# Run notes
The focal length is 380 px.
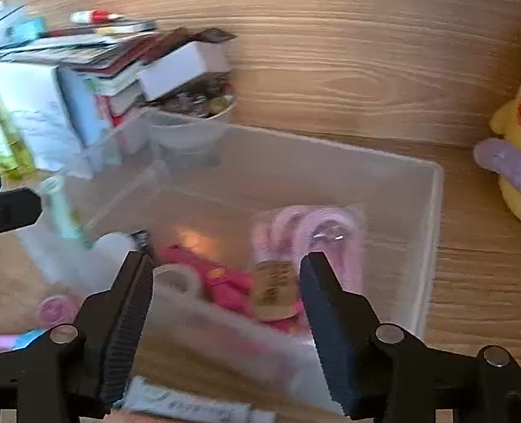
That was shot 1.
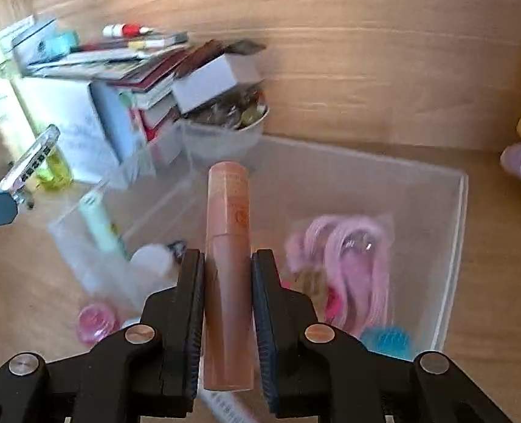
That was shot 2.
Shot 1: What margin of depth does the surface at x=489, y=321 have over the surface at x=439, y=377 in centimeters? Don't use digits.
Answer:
fifteen centimetres
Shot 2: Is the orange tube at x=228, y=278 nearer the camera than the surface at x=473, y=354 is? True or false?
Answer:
true
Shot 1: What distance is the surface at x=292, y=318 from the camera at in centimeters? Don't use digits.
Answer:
twenty centimetres
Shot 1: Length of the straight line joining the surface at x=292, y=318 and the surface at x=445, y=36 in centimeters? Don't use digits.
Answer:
thirty centimetres
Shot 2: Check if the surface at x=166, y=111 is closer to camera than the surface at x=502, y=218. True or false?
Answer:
false
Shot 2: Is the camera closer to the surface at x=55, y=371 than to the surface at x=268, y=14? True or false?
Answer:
true
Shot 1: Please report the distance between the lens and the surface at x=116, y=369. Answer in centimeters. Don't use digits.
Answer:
seven centimetres
